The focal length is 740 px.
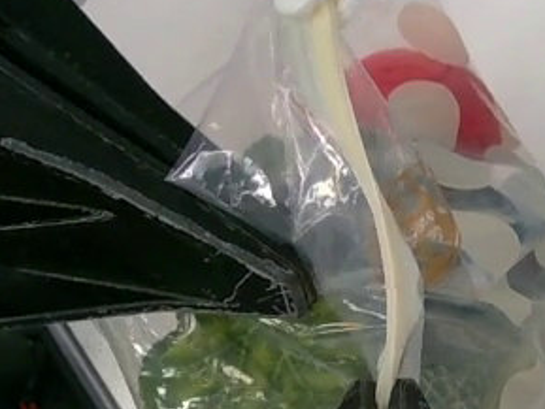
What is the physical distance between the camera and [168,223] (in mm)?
130

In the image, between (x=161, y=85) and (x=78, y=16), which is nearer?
(x=78, y=16)

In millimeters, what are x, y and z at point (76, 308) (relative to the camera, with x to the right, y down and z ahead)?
(-38, 21, 151)

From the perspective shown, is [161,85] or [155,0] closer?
[161,85]

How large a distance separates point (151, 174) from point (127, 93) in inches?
0.61

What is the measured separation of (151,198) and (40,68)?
0.029 meters

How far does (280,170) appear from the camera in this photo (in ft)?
0.459

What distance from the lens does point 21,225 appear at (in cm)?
14.1

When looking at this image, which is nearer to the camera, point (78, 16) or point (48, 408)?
point (78, 16)

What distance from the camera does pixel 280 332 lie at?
0.159 meters

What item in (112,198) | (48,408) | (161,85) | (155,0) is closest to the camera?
(112,198)

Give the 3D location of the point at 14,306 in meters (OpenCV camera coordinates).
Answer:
(-0.050, 0.021, 0.155)

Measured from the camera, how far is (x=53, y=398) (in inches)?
21.04

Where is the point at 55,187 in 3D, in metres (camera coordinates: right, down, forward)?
(-0.035, -0.002, 0.131)

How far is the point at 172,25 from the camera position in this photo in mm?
609

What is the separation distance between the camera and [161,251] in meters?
0.136

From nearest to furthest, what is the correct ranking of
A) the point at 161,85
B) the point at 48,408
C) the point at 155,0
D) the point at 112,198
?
the point at 112,198 → the point at 48,408 → the point at 161,85 → the point at 155,0

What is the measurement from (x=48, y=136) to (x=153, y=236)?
0.076 feet

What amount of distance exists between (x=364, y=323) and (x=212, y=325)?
0.130ft

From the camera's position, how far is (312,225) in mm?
140

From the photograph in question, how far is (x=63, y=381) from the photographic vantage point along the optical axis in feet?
1.748

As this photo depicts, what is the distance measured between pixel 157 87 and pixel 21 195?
0.469m

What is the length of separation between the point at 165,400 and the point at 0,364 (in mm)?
394
